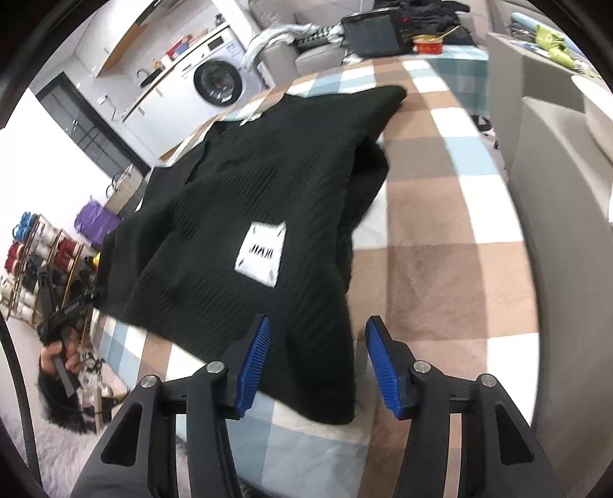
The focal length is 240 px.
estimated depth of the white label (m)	0.185
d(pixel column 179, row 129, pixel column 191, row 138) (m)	2.203
